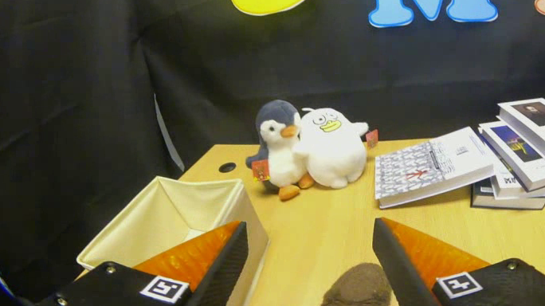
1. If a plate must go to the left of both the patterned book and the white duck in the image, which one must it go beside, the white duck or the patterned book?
the white duck
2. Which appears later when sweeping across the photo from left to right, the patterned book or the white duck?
the patterned book
